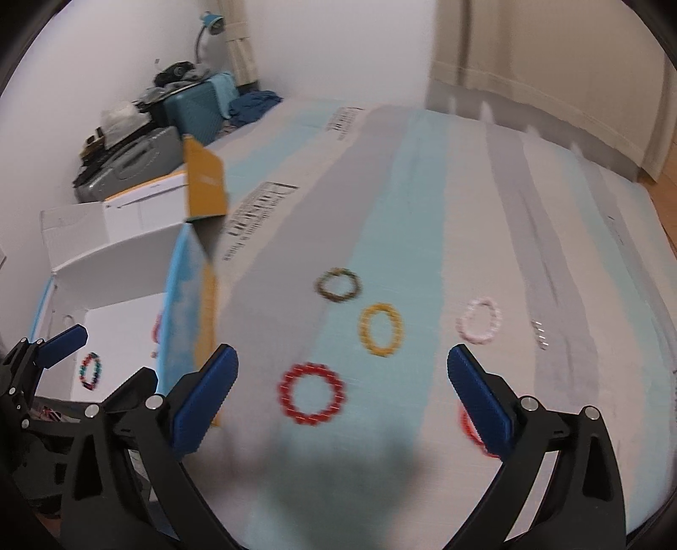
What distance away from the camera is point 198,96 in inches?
29.08

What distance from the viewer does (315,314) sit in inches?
13.16

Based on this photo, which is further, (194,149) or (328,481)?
(194,149)

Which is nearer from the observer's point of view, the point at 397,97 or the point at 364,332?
the point at 364,332

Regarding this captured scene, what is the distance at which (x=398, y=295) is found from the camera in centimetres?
35.3

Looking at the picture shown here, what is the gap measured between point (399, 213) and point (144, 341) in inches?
19.68

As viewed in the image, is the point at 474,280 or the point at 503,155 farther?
the point at 503,155

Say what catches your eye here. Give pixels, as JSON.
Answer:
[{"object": "beige curtain", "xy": [550, 64]}, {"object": "red bead bracelet", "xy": [312, 394]}, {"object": "multicoloured bead bracelet", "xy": [91, 371]}]

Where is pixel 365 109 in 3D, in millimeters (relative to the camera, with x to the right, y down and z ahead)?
(75, -643, 864)

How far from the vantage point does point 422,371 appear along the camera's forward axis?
0.917ft

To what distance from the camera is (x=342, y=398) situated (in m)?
0.264

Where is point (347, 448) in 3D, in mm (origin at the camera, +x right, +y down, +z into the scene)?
(1, 179, 229)

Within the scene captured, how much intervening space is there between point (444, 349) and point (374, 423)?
12.3 centimetres

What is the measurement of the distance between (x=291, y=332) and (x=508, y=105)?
117.7 cm

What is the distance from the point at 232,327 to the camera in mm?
321

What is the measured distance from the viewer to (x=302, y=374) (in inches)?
11.11

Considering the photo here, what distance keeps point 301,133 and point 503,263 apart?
746 millimetres

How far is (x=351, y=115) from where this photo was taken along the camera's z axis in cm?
84.1
